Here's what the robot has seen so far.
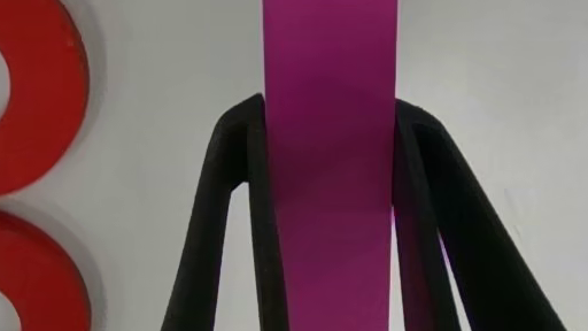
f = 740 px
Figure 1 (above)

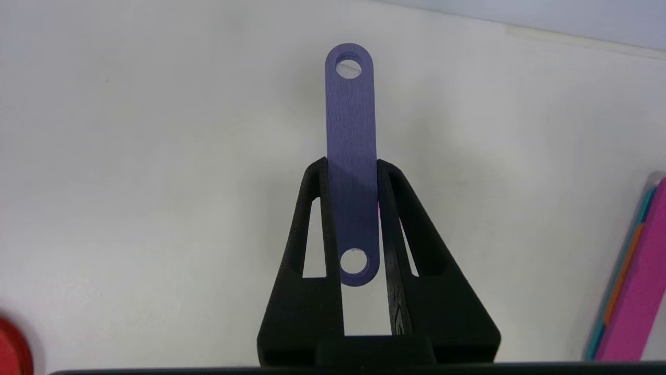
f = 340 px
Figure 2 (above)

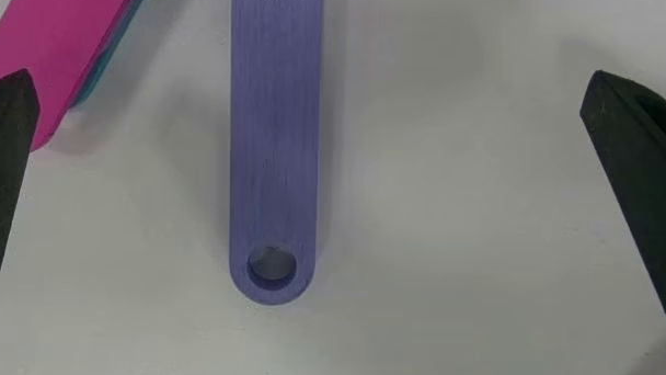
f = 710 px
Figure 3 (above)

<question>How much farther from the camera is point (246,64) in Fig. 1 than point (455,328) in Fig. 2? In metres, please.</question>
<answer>0.142 m.</answer>
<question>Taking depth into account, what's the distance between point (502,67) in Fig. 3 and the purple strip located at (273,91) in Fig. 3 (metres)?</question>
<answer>~0.048 m.</answer>
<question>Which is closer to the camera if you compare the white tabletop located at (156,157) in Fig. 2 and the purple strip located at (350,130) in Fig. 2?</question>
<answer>The purple strip.</answer>
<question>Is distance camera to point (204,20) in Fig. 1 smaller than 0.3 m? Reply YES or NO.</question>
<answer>YES.</answer>
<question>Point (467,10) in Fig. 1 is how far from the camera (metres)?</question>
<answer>~0.208 m.</answer>
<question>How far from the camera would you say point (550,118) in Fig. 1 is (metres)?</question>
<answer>~0.220 m.</answer>
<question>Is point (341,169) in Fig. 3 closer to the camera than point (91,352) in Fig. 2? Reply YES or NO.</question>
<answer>YES.</answer>
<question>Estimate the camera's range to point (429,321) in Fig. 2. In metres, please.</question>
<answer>~0.069 m.</answer>
